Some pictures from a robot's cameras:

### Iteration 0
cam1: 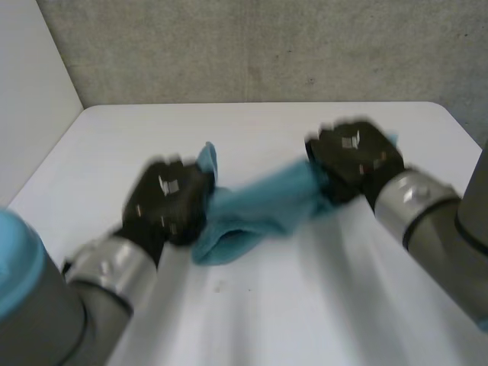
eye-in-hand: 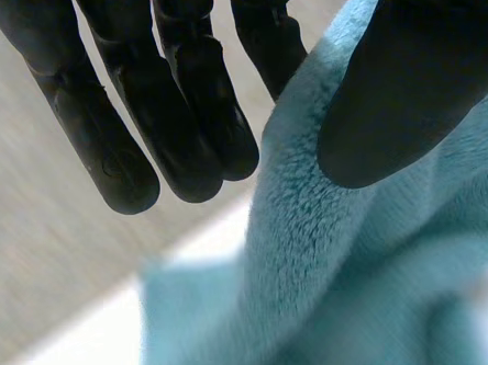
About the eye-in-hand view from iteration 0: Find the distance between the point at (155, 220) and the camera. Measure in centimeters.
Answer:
75.7cm
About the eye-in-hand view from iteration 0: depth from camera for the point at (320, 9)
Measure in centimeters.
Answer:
93.0cm

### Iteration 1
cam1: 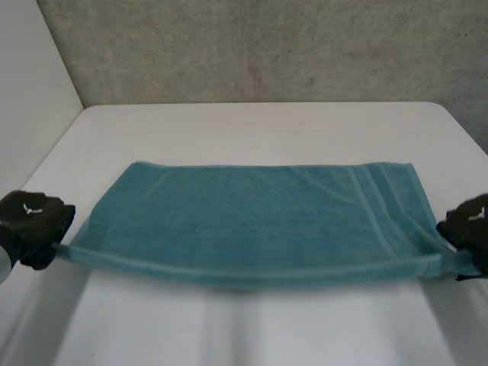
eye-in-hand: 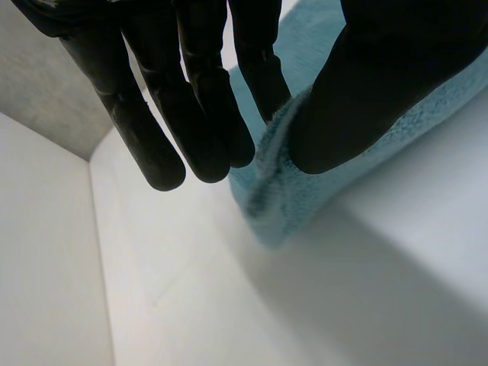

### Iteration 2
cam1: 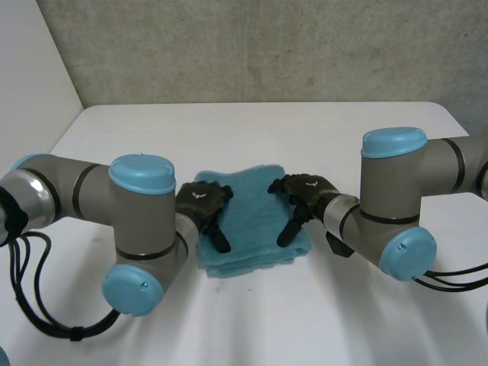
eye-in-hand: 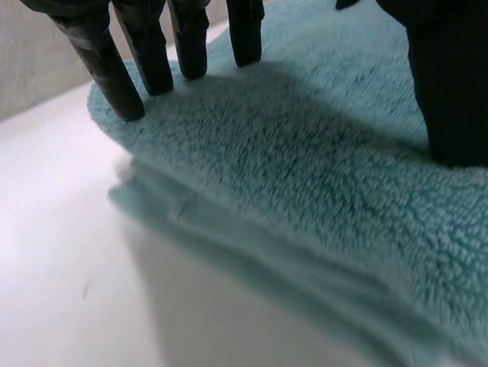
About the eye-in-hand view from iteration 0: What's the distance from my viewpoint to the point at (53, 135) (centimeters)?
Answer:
68.5cm
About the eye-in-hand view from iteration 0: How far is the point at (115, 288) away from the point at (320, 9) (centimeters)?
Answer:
69.9cm
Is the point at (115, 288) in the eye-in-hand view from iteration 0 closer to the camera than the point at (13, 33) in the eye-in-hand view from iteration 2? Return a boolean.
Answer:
false
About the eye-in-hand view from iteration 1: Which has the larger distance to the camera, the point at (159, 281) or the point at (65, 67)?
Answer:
the point at (65, 67)
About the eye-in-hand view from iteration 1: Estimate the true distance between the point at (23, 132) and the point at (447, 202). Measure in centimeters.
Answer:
72.7cm
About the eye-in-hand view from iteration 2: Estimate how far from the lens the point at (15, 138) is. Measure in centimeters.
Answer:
44.7cm
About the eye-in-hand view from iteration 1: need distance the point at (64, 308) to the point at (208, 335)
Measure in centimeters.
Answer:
19.0cm
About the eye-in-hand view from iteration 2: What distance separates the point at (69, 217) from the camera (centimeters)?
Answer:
30.1cm
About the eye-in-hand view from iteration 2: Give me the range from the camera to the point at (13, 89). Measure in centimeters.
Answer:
53.8cm
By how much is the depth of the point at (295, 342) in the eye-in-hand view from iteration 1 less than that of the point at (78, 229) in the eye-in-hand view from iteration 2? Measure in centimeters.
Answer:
7.9cm
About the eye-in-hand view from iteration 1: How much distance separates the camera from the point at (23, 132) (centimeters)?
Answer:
60.7cm
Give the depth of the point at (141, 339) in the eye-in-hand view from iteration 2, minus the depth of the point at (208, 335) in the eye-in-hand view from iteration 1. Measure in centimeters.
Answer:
-5.2cm
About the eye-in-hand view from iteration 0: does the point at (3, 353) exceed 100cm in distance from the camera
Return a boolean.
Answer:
false
